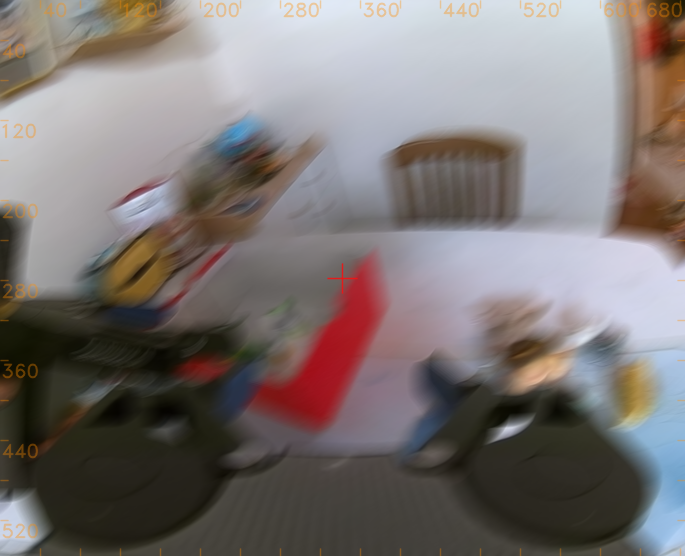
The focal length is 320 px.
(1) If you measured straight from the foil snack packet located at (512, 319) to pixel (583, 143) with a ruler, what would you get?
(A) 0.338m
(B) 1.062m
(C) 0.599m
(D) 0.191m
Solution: B
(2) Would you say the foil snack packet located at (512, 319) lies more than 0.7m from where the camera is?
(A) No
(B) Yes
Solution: A
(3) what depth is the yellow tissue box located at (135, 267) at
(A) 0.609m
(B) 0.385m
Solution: A
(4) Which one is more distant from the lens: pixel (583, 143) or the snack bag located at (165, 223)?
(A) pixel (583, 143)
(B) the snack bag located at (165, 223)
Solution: A
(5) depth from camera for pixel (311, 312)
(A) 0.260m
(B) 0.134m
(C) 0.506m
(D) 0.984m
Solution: C
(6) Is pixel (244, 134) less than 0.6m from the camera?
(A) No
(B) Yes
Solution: A
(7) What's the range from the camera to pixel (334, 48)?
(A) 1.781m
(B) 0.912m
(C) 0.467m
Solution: B
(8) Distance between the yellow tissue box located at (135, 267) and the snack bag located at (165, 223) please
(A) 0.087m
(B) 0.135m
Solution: B
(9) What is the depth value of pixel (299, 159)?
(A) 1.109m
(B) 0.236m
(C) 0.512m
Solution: A
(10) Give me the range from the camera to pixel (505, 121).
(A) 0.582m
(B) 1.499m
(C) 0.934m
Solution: C
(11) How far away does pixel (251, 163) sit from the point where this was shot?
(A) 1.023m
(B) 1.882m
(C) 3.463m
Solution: A
